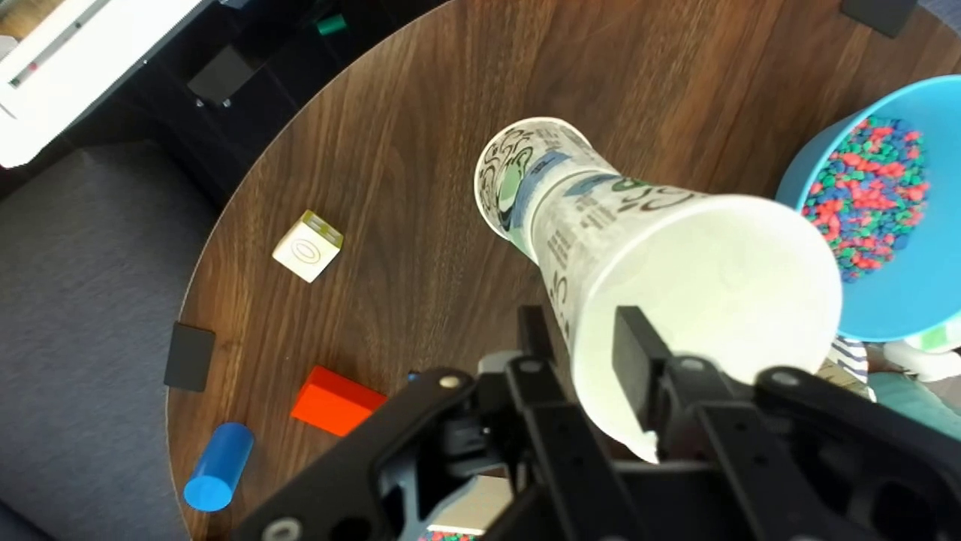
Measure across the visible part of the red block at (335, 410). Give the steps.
True size ≈ 3.8 cm
Edge pixels: (327, 430), (350, 380)
Size in the image = sqrt((350 - 327)^2 + (430 - 380)^2) = 55 px
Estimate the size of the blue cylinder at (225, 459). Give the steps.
True size ≈ 6.5 cm
Edge pixels: (199, 510), (243, 425)
Size in the image = sqrt((243 - 199)^2 + (510 - 425)^2) = 96 px
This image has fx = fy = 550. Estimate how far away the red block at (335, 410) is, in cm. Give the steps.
Distance from the camera = focal length * true size / size in the image = 550 * 3.8 / 55 = 38.0 cm
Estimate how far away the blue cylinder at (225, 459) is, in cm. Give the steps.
Distance from the camera = focal length * true size / size in the image = 550 * 6.5 / 96 = 37.2 cm
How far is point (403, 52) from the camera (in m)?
0.342
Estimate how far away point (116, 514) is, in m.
1.188
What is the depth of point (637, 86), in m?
0.371
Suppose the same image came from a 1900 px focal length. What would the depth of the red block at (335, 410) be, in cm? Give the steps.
Distance from the camera = focal length * true size / size in the image = 1900 * 3.8 / 55 = 131.3 cm
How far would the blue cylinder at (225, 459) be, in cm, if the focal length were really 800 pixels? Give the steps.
Distance from the camera = focal length * true size / size in the image = 800 * 6.5 / 96 = 54.2 cm
